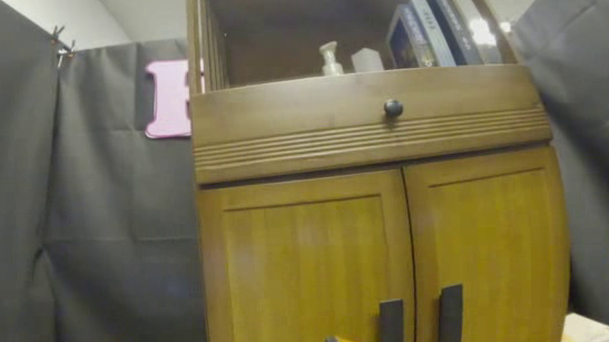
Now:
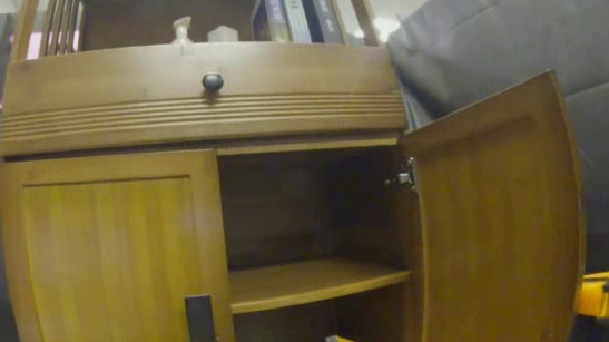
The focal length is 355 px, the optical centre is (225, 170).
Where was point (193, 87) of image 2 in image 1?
[374, 113]
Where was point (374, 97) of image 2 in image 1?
[524, 112]
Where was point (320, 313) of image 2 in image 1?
hidden
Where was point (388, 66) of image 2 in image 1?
[528, 81]
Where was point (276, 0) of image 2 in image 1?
[413, 21]
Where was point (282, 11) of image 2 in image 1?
[421, 32]
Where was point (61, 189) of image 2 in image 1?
[265, 213]
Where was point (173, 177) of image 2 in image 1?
[365, 197]
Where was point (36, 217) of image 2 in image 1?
[239, 239]
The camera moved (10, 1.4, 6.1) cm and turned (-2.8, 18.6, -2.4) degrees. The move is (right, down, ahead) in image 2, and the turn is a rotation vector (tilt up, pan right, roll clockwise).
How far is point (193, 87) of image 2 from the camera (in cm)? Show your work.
Match in image 1: (374, 113)
Lens distortion: too large to triangulate
Depth ≈ 46.1 cm
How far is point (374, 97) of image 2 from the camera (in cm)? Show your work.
Match in image 1: (524, 112)
Lens distortion: too large to triangulate
Depth ≈ 49.5 cm
